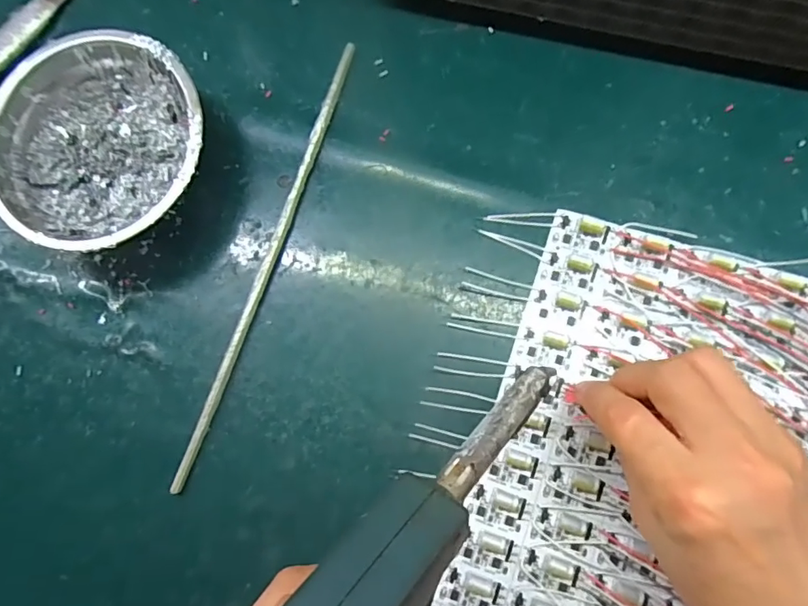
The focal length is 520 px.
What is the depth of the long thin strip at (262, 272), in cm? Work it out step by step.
Edges: (353, 46), (175, 496)
Actual size ~ 27.9 cm
Size in pixels = sqrt((353 - 175)**2 + (496 - 46)**2) = 484 px
Depth = focal length * actual size / size in pixels = 520 * 27.9 / 484 = 30.0 cm
